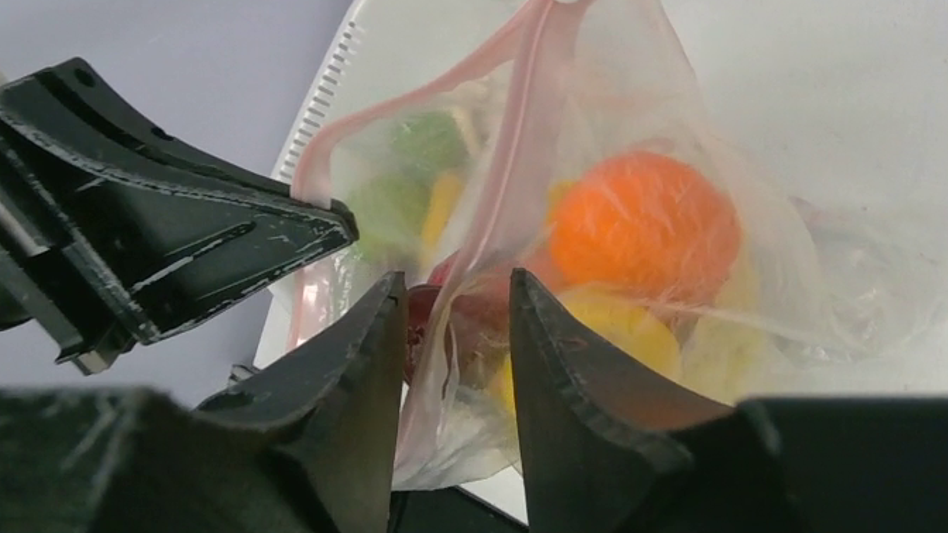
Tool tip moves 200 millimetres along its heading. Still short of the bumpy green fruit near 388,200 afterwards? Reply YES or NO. NO
